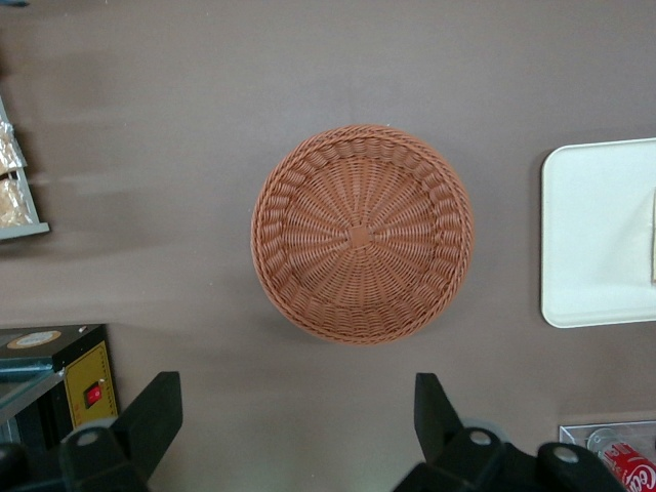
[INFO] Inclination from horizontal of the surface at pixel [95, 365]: 87 degrees
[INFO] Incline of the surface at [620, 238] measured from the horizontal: 0 degrees
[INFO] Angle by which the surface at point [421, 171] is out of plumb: 35 degrees
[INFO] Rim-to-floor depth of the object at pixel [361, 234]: 1.8 in
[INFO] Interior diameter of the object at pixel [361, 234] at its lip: 10.8 in
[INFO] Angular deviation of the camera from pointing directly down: 9 degrees
